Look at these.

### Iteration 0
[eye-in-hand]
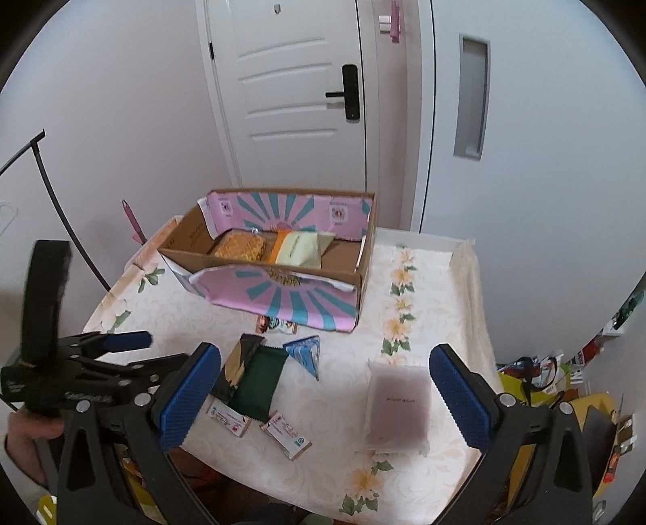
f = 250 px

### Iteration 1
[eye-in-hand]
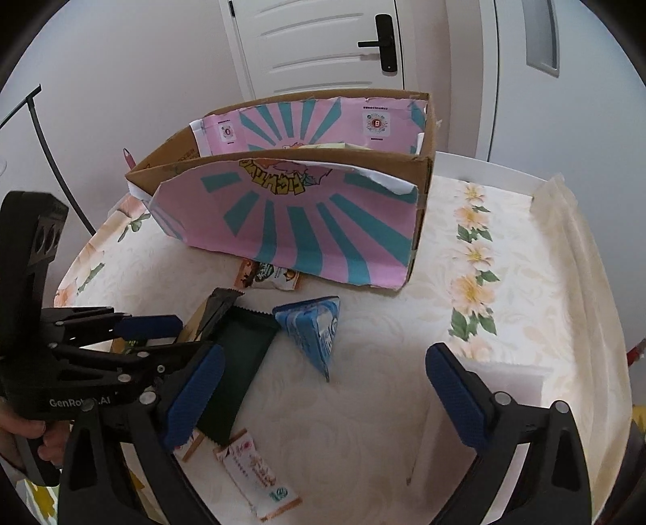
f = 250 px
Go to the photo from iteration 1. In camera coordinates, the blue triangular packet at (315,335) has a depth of 13.0 cm.
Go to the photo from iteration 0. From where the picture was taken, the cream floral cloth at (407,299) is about 34.1 cm away.
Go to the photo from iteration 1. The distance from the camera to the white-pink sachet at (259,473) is 10.2 cm.
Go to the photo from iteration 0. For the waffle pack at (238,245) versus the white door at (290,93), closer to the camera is the waffle pack.
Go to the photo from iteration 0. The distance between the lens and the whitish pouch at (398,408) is 20.6 cm.
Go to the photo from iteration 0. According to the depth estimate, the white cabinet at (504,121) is 23.0 cm from the camera.
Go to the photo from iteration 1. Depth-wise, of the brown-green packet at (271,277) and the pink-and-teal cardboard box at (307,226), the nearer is the pink-and-teal cardboard box.
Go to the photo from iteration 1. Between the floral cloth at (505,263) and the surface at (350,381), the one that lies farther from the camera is the floral cloth at (505,263).
